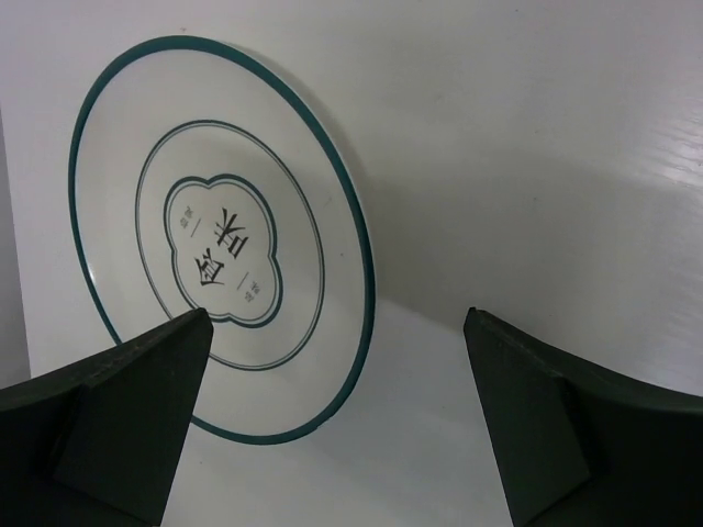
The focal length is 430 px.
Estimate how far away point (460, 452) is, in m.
0.167
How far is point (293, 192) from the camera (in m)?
0.171
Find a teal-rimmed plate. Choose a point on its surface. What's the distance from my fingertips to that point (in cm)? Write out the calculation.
Where the fingertips would meet: pixel (335, 317), depth ~ 14.9 cm
Teal-rimmed plate: pixel (213, 198), depth ~ 19.3 cm
Forward = object depth - fingertip depth = 19.3 - 14.9 = 4.4 cm
Right of the fingertips ~ -5.7 cm
Down from the fingertips ~ -4.8 cm
Total distance = sqrt(forward**2 + right**2 + down**2) = sqrt(4.4**2 + (-5.7)**2 + (-4.8)**2) = 8.7 cm
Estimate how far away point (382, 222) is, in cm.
15.7
